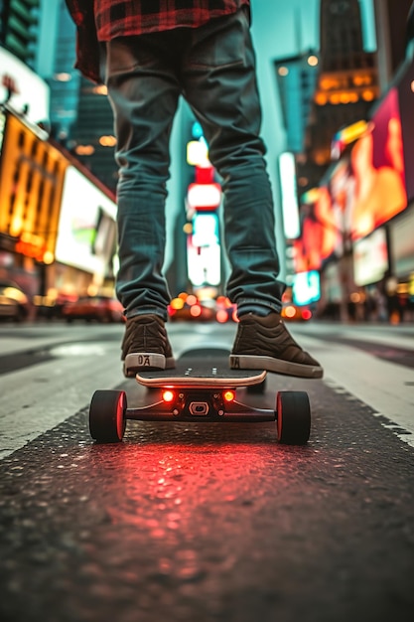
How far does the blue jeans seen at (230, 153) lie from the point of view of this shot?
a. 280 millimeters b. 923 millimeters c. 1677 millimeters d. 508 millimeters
c.
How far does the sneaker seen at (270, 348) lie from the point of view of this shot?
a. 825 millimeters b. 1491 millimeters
b.
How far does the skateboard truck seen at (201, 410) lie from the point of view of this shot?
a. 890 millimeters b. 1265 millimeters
b.
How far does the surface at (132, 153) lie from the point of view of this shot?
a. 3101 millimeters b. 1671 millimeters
b.
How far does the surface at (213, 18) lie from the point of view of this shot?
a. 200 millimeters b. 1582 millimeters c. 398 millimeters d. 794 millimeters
b.
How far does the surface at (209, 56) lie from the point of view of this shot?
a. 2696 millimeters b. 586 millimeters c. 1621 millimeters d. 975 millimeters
c.
